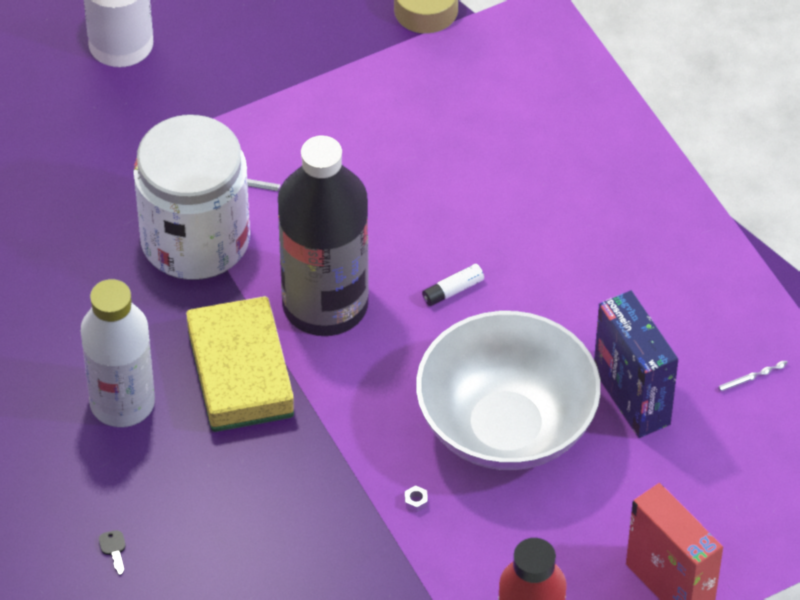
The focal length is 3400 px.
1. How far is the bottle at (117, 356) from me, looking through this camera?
Depth: 8.4 feet.
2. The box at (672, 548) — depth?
Roughly 8.1 feet from the viewpoint.
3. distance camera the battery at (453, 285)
Estimated at 8.8 feet.
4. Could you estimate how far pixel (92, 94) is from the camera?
Roughly 9.3 feet.
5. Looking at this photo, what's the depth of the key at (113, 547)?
8.4 feet from the camera.
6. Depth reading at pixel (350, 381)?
Depth: 8.7 feet.
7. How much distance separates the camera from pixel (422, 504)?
About 8.5 feet.
